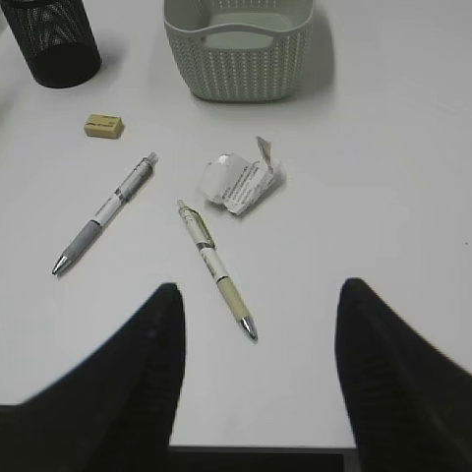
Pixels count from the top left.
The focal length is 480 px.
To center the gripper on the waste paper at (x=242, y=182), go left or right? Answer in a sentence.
The waste paper at (x=242, y=182) lies to the gripper's left.
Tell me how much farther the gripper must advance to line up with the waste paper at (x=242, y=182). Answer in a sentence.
Projected onto the approach axis, the distance from the fingertips to the waste paper at (x=242, y=182) comes to 301 mm.
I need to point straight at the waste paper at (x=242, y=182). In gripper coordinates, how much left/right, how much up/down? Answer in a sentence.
The sideways and vertical offset from the gripper's axis to the waste paper at (x=242, y=182) is 13 mm to the left and 75 mm down.
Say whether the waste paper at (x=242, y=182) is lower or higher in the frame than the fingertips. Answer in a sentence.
In the frame, the waste paper at (x=242, y=182) appears higher than the fingertips.
